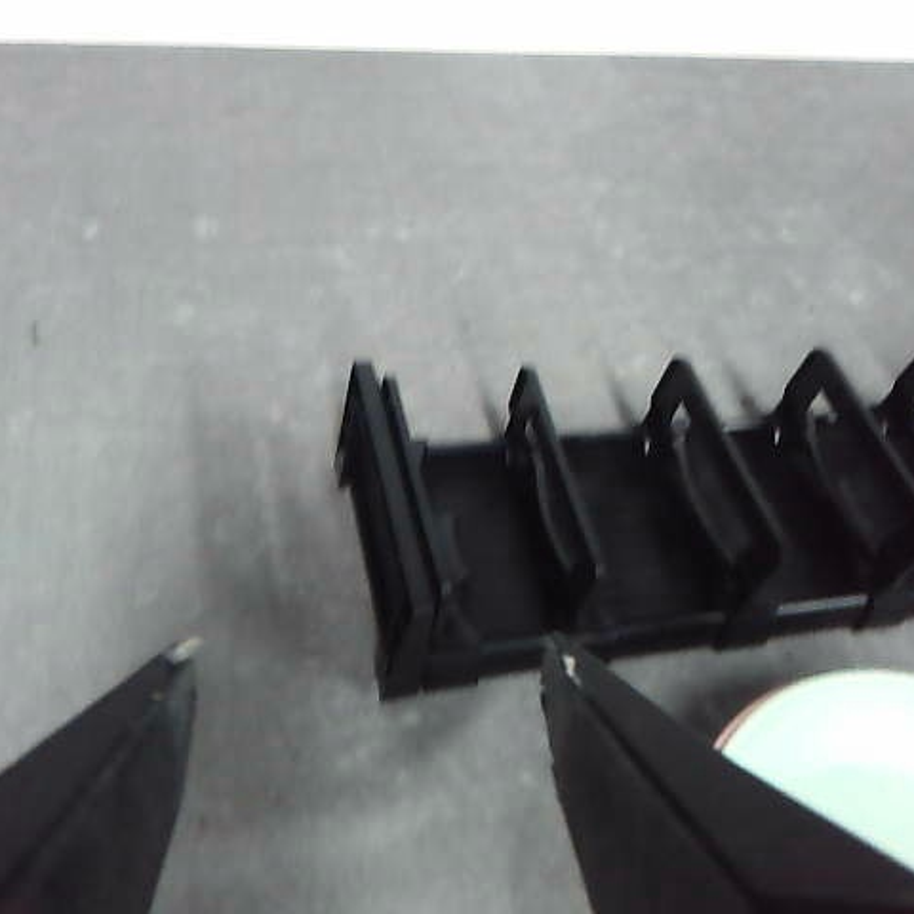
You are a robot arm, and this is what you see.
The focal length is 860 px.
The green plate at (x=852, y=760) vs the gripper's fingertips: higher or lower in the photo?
Lower.
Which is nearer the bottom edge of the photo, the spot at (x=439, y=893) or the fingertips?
The spot at (x=439, y=893).
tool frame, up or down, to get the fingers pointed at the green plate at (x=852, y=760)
Down.
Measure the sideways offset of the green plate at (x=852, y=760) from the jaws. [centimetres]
19.9 centimetres to the right.
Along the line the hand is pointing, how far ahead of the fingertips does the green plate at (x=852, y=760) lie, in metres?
Roughly 0.189 metres.
